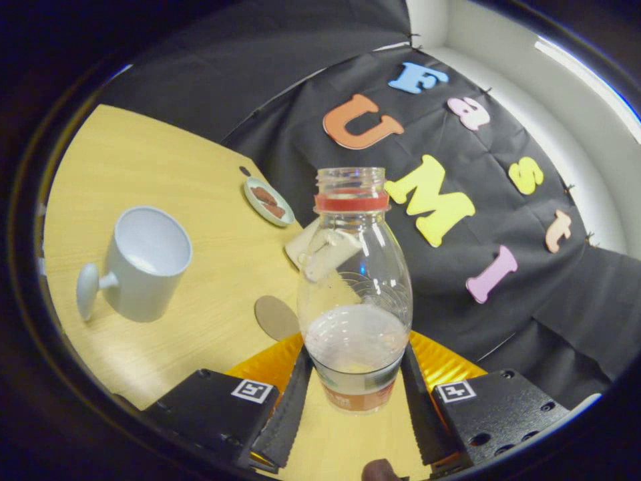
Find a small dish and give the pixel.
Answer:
[268, 201]

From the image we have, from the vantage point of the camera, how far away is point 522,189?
2.339 feet

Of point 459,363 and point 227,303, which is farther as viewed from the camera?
point 227,303

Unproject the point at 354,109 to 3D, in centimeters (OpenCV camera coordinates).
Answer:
(13.2, -71.8, 86.2)

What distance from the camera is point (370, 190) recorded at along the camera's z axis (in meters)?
0.084

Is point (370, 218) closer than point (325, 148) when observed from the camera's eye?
Yes

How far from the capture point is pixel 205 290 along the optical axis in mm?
273

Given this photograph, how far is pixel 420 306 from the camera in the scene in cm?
78.4

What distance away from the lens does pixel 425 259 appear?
788mm

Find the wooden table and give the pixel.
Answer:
[142,160]

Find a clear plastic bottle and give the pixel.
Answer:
[354,280]

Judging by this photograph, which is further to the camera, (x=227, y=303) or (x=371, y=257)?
(x=227, y=303)

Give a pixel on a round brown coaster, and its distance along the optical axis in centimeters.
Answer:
[276,317], 33.3 centimeters

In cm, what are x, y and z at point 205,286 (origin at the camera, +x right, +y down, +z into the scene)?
(-16.9, 7.2, 28.1)

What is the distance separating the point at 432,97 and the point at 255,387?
133.6 cm

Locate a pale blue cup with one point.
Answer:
(145, 264)

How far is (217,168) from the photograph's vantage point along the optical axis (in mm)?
592

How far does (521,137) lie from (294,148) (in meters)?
1.274

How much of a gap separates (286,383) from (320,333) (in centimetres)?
3.4

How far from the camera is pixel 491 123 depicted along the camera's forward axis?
742mm

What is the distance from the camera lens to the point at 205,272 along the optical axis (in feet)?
0.984

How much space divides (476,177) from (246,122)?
115.6 cm
